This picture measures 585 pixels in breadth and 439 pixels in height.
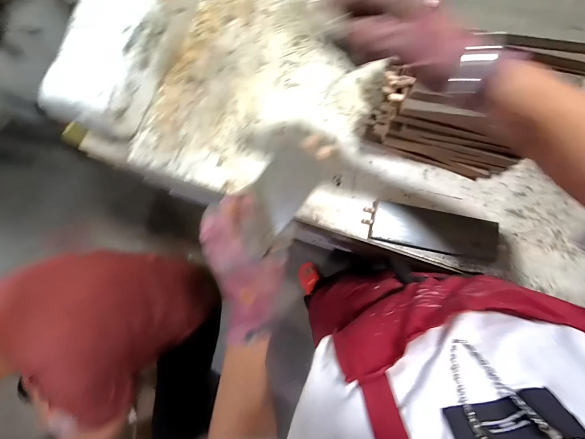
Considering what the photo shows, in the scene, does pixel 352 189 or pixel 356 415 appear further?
pixel 352 189

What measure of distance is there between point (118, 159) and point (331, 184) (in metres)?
0.40

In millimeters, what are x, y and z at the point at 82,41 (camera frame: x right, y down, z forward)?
(-332, -284, 455)

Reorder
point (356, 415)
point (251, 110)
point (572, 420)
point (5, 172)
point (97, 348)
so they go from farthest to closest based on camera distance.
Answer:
point (5, 172) > point (97, 348) > point (251, 110) > point (356, 415) > point (572, 420)

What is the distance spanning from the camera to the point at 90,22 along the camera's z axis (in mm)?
463

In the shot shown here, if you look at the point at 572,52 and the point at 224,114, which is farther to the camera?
the point at 224,114

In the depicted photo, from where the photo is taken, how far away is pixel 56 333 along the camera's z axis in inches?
25.04

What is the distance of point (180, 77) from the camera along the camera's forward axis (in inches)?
21.70

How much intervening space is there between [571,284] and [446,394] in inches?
16.17

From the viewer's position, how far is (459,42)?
22.1cm

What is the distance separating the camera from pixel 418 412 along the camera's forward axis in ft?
0.66

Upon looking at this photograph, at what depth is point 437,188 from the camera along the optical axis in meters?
0.49

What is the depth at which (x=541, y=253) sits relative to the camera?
45.7 centimetres

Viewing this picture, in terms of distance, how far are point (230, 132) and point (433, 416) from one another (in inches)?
19.45

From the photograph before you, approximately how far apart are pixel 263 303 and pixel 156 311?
59.9 centimetres

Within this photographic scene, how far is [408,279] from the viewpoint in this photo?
40.2 centimetres

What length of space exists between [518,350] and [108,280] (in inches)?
33.24

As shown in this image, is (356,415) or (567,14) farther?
(567,14)

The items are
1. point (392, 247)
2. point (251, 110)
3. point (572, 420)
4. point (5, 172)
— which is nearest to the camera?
point (572, 420)

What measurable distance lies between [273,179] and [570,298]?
50.3 centimetres

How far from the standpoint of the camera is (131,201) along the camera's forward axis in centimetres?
152.7

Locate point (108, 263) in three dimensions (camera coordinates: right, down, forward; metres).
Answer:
(-0.494, 0.116, 0.796)

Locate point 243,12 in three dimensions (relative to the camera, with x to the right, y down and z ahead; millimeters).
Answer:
(-99, -424, 571)
